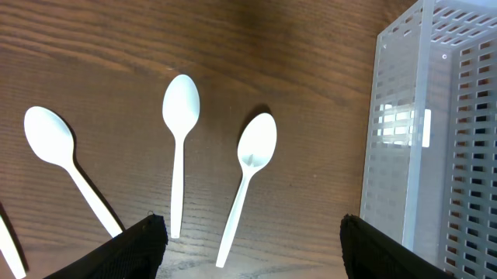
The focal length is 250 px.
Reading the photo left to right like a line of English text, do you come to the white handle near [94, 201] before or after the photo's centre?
before
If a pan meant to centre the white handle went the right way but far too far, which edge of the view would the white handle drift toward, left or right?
right
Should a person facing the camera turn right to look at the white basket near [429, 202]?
no
